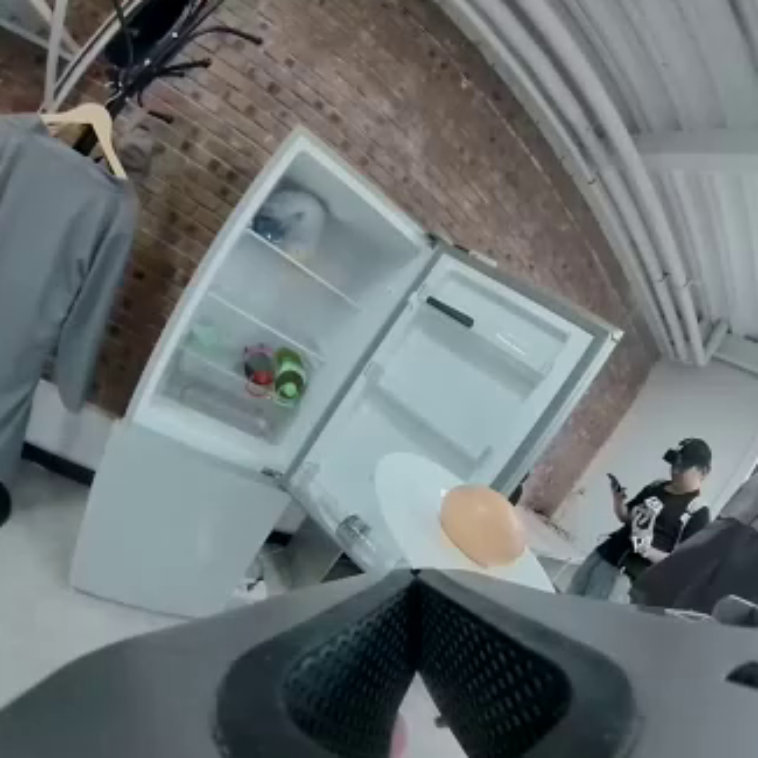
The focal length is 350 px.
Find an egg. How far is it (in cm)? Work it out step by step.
Position in the image: (479, 525)
Edges: (448, 490), (516, 558)
Apparent span = sqrt((516 - 448)**2 + (558 - 490)**2) = 96 px
Real span ~ 5.8 cm
Distance = focal length * real span / apparent span = 350 * 5.8 / 96 = 21.1 cm
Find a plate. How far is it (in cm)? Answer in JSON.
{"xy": [404, 495], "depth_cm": 20.1}
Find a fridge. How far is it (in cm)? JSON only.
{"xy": [260, 362], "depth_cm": 95.5}
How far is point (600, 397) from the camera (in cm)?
252.4
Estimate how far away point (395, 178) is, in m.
1.31
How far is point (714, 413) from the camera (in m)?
2.31
